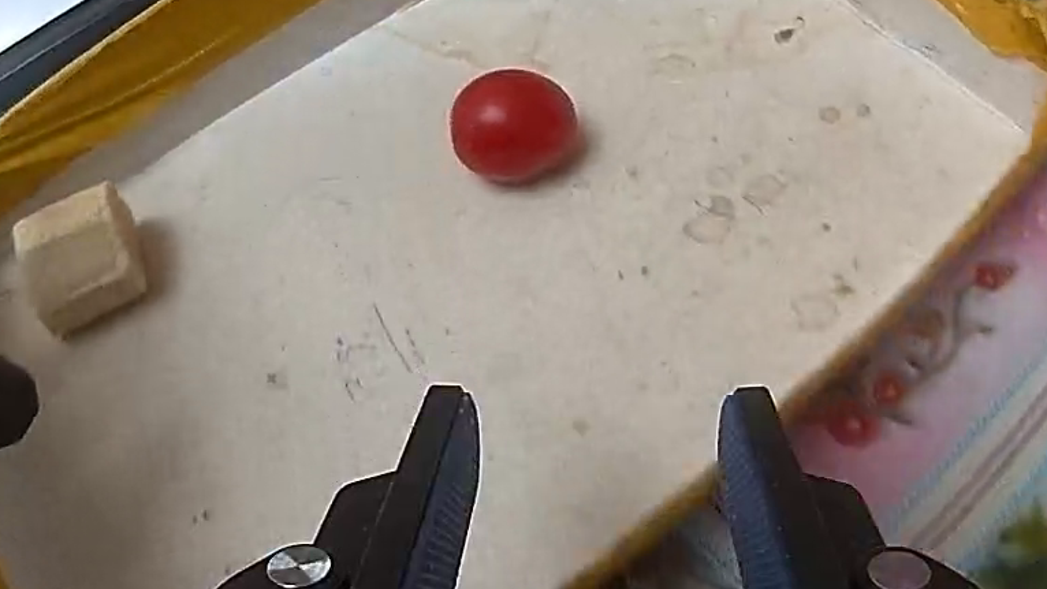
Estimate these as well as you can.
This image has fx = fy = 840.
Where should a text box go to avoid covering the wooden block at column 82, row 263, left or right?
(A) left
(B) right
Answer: B
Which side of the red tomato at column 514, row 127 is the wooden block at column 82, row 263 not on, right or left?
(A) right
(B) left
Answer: A
